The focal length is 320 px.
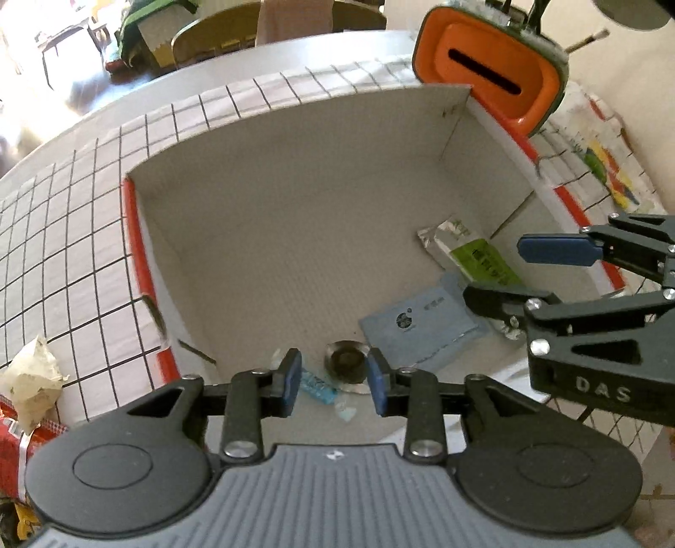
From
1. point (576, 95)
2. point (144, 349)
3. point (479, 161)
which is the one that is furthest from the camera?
point (576, 95)

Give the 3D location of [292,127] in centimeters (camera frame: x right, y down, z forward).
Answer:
(-2.9, -10.5, 19.8)

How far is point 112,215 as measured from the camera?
0.266 metres

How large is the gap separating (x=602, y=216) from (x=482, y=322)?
31.5cm

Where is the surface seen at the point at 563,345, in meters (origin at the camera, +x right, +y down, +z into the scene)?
(0.080, 0.023, 0.087)

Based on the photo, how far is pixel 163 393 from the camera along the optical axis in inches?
3.10

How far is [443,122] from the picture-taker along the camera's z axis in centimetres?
25.2

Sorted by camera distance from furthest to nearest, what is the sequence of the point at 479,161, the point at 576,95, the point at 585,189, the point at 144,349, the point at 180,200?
1. the point at 576,95
2. the point at 585,189
3. the point at 479,161
4. the point at 144,349
5. the point at 180,200

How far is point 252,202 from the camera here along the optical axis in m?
0.241

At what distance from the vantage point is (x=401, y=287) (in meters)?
0.259

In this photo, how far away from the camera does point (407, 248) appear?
274mm

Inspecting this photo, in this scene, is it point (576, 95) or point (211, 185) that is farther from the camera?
point (576, 95)

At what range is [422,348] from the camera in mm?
224

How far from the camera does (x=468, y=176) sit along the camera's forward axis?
277 mm

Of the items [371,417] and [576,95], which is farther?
[576,95]

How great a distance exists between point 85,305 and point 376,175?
304mm

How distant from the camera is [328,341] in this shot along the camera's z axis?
0.775ft

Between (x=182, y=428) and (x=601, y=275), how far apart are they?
10.22 inches

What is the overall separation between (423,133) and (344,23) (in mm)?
496

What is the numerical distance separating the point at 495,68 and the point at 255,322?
0.383 m

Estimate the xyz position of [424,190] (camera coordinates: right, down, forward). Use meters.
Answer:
(0.089, -0.090, 0.299)

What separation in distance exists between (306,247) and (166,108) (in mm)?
293

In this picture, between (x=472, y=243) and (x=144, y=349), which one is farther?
(x=472, y=243)
